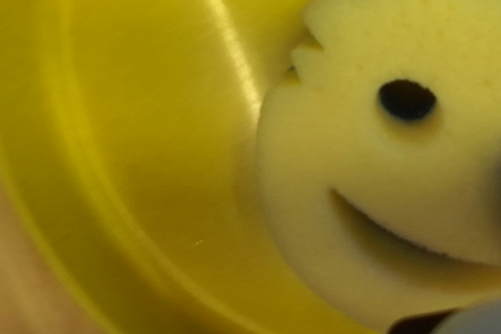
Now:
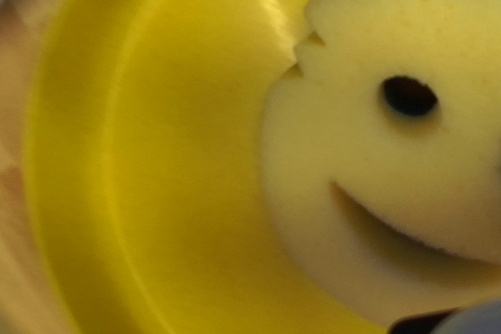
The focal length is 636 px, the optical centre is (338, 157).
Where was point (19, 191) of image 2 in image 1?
out of view
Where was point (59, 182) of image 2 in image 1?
out of view
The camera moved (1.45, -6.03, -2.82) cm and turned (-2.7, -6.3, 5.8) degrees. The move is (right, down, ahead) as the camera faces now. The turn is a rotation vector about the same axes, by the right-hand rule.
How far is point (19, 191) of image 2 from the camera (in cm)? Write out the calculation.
Same point in image 1: out of view, so can't triangulate
Depth ≈ 23.9 cm
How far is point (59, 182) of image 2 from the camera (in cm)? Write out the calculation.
Same point in image 1: out of view, so can't triangulate
Depth ≈ 21.3 cm
